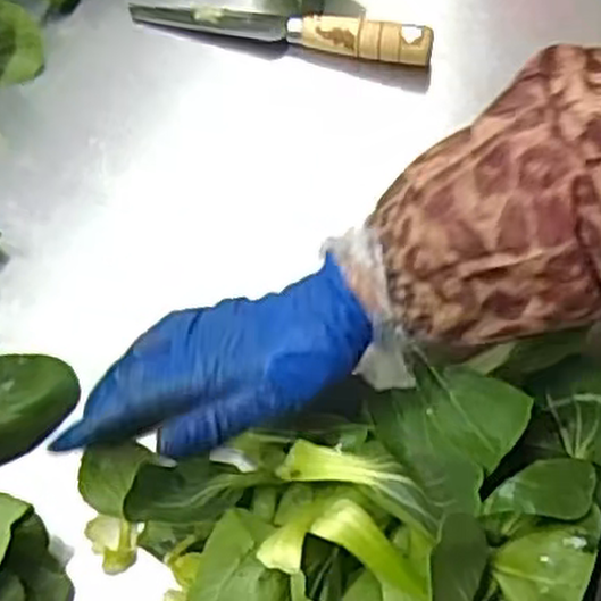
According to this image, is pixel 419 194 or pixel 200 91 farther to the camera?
pixel 200 91

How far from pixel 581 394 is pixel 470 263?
12.8 centimetres

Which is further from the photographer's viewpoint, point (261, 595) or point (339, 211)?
point (339, 211)

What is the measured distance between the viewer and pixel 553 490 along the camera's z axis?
0.41 meters

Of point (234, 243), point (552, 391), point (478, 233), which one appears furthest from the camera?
point (234, 243)

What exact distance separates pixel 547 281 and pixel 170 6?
341 mm

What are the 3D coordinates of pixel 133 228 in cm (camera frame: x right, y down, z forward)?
(-10.2, -4.5, 56.9)

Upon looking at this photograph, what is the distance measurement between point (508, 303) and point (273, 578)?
0.16 meters

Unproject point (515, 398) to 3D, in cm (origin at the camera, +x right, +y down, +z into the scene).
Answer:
(10.4, 4.7, 43.3)

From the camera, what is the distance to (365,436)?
448 millimetres

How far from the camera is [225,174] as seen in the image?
1.938 ft

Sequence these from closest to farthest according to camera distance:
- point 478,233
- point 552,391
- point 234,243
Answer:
point 478,233, point 552,391, point 234,243

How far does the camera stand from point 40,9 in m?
0.59

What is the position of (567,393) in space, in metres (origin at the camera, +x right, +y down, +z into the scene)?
(0.142, 0.049, 0.474)

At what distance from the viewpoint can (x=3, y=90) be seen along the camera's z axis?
0.57 m

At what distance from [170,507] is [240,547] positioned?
0.201ft

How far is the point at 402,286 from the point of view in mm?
407

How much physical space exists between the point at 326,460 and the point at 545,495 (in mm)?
102

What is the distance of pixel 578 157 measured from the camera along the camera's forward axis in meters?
0.37

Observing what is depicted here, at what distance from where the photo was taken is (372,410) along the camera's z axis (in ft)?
1.54

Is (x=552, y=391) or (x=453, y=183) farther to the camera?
(x=552, y=391)

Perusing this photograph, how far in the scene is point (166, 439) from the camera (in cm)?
40.2

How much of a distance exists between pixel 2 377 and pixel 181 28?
0.836ft
